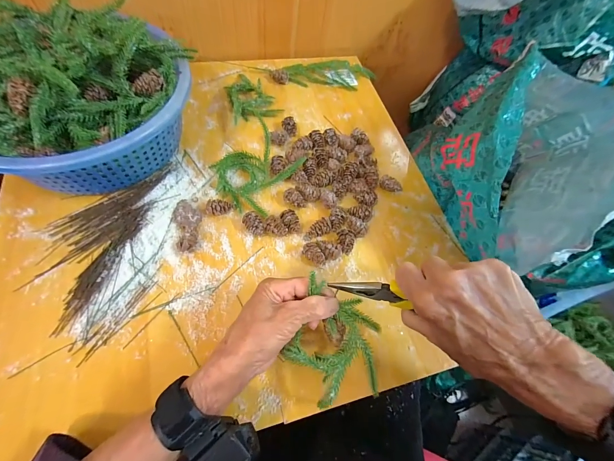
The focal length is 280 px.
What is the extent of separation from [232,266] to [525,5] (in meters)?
0.67

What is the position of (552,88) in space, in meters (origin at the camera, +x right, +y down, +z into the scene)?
(0.387, -0.224, 0.442)

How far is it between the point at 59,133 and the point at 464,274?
1.394 ft

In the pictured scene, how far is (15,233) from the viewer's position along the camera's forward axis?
341 mm

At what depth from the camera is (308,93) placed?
20.92 inches

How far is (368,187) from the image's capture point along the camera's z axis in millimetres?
425

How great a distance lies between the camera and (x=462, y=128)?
34.4cm

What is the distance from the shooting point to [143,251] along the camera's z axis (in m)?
0.34

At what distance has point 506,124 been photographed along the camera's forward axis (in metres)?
0.31

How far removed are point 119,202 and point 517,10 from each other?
28.94 inches

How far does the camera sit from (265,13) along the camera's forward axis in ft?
1.65

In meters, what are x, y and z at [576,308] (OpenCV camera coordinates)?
(0.675, 0.196, 0.701)

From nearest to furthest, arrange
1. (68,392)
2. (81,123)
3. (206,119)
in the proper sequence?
(68,392) < (81,123) < (206,119)

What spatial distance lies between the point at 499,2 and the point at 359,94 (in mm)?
256

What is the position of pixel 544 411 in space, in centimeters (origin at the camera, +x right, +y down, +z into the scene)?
(15.5, 11.8, 18.3)

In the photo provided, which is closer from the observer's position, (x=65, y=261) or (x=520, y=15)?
(x=65, y=261)

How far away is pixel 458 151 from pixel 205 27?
48.0cm

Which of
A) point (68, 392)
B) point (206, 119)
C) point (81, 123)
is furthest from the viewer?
point (206, 119)

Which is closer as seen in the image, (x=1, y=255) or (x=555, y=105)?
(x=1, y=255)

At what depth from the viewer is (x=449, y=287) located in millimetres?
210

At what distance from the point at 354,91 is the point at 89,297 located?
541 millimetres

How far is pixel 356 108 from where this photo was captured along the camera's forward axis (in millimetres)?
527

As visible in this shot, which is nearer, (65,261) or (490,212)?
(490,212)
